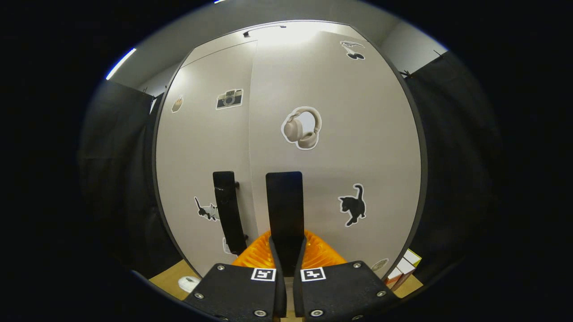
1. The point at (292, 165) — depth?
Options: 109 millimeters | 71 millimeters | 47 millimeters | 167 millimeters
167 millimeters
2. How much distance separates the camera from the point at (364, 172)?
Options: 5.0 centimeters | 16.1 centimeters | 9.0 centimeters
16.1 centimeters
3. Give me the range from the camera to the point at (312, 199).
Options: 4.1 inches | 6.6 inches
6.6 inches
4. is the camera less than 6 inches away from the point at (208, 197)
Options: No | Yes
No
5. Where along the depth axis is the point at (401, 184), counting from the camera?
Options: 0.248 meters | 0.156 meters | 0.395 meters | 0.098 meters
0.156 meters
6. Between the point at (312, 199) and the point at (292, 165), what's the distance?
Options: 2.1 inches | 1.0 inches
2.1 inches
